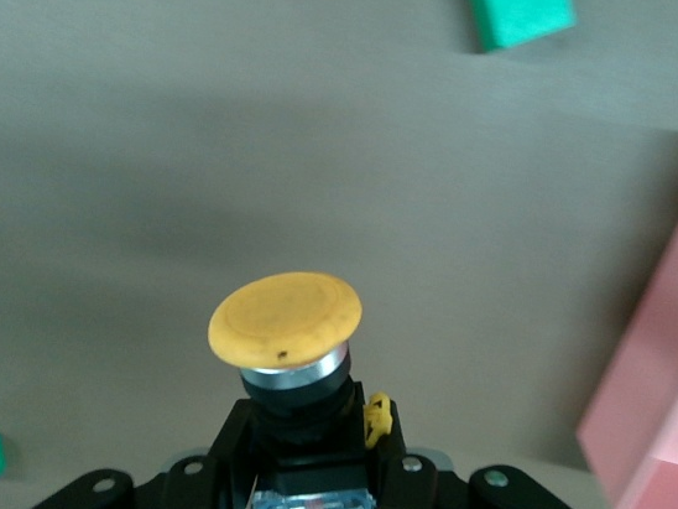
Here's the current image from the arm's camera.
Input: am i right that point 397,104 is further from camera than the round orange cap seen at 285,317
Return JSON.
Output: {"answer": true}
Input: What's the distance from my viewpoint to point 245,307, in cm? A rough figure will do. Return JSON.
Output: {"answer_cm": 13}
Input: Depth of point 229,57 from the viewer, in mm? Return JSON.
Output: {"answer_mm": 376}
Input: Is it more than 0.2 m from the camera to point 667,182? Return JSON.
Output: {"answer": true}
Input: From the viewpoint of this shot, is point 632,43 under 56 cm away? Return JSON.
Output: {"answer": true}
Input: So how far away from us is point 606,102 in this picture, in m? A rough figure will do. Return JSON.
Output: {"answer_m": 0.37}
